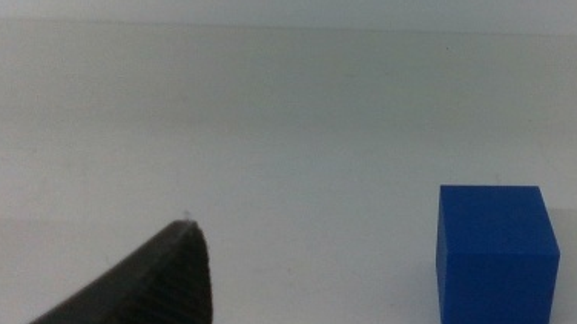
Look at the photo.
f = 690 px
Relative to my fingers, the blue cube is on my right.
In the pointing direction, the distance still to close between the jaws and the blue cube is 16.0 centimetres.
